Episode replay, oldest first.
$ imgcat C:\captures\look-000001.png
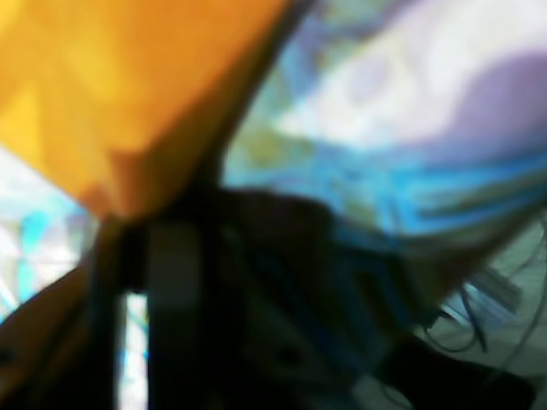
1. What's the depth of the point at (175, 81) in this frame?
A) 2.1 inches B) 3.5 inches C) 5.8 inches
B
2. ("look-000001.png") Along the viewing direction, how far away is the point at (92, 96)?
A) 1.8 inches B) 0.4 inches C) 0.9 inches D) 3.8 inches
D
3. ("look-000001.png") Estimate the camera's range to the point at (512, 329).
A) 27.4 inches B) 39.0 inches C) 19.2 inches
B
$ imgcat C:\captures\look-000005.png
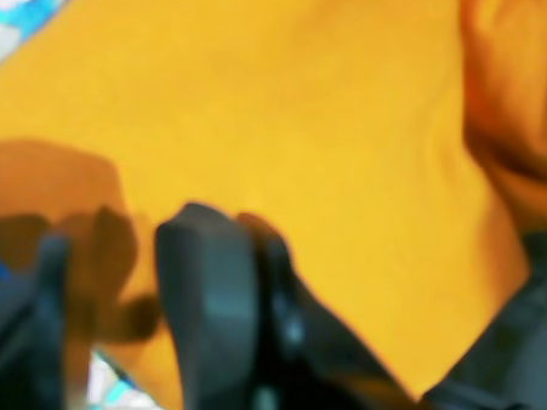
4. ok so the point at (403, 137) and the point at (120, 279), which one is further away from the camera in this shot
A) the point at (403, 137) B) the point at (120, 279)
A
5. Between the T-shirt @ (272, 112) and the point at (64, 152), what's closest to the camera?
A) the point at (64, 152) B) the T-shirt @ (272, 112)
A
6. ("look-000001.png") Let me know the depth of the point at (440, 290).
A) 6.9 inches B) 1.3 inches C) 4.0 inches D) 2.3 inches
C
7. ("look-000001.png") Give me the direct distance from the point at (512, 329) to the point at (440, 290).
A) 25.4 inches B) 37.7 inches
B
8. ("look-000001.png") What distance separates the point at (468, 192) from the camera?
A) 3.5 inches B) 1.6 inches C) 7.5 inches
A
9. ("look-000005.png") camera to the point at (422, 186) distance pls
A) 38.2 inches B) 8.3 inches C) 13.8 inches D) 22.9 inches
B
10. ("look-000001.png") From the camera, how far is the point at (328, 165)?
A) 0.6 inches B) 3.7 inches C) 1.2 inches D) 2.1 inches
B
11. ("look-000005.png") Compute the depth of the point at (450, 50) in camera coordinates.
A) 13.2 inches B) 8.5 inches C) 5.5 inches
B
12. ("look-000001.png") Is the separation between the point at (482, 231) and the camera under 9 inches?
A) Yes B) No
A
